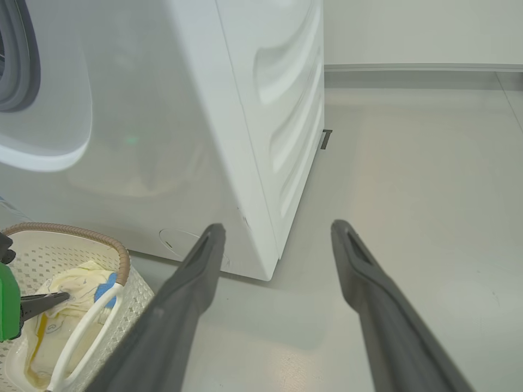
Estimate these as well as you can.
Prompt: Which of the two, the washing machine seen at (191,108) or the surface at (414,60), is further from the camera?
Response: surface at (414,60)

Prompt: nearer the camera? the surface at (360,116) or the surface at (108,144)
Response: surface at (108,144)

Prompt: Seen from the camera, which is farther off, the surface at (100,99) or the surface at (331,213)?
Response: surface at (331,213)

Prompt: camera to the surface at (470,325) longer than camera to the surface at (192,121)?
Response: yes

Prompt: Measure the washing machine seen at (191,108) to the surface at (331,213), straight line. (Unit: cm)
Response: 36.6

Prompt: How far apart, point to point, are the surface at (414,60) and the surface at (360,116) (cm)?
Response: 18.8

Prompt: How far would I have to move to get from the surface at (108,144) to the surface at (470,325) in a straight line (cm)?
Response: 48.9

